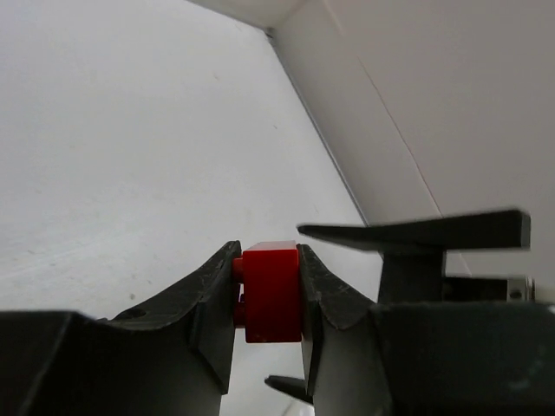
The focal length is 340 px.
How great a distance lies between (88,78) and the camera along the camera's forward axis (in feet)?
1.36

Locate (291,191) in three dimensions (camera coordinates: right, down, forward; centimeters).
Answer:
(2.2, -4.0, 62.7)

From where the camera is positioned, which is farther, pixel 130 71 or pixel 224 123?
pixel 224 123

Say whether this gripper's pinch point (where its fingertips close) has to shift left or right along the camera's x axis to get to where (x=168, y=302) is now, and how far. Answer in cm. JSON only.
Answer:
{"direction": "left", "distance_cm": 2.1}

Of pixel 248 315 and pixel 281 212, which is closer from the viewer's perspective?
pixel 248 315

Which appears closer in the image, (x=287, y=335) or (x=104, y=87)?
(x=287, y=335)

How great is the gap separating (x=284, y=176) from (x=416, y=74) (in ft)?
1.30

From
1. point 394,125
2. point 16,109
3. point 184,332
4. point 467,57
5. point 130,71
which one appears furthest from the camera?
point 394,125

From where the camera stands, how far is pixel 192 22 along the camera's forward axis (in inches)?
24.42

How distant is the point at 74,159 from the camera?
36.0cm

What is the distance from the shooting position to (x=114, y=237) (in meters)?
0.36

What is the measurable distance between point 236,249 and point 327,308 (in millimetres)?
67

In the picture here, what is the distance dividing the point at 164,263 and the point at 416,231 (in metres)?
0.29

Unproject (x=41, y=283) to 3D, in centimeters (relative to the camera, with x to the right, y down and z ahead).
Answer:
(-20.9, 6.2, 29.4)

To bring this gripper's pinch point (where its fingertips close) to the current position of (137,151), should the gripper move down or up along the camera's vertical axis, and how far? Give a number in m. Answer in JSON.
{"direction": "up", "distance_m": 0.093}

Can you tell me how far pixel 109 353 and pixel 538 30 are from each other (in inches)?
32.85

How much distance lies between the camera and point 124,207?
37.9 cm

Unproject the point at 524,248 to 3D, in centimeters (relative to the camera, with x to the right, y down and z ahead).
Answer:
(12.4, 1.8, 17.1)

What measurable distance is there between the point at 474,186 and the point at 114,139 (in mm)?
691

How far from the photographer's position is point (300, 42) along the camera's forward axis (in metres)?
0.89

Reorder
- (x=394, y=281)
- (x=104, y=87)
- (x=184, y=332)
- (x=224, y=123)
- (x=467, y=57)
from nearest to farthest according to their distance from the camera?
1. (x=184, y=332)
2. (x=394, y=281)
3. (x=104, y=87)
4. (x=224, y=123)
5. (x=467, y=57)

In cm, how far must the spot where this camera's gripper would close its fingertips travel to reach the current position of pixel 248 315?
3.9

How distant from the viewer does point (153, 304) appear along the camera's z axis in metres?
0.08

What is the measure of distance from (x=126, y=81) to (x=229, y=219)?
23.3 cm

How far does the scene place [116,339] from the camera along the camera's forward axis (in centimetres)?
4.3

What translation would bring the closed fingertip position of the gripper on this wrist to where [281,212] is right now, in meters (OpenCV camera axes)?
(0.008, -0.016, 0.430)

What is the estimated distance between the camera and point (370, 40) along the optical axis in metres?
0.79
